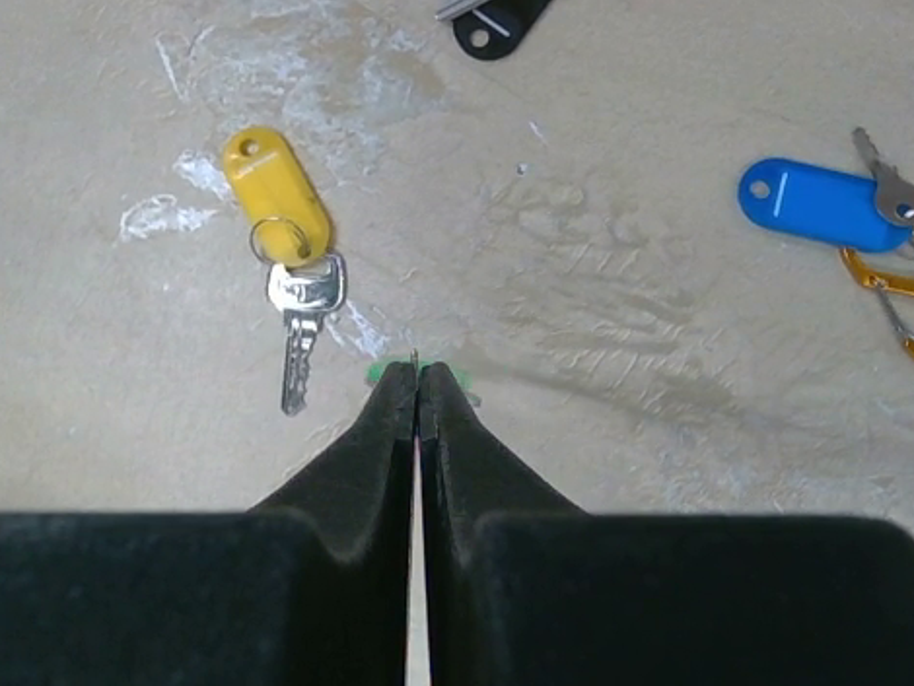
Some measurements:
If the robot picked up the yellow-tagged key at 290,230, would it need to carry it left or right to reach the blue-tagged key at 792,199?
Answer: Right.
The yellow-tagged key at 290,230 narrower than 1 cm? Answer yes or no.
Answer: No.
